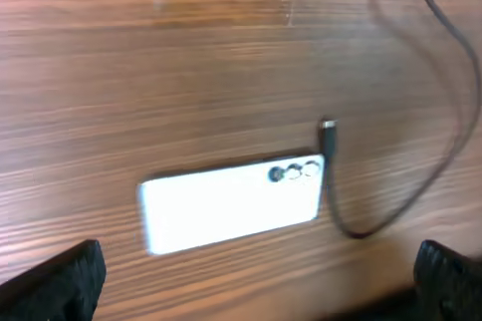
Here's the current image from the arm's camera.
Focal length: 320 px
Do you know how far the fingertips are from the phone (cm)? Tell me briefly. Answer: 16.8 cm from the fingertips.
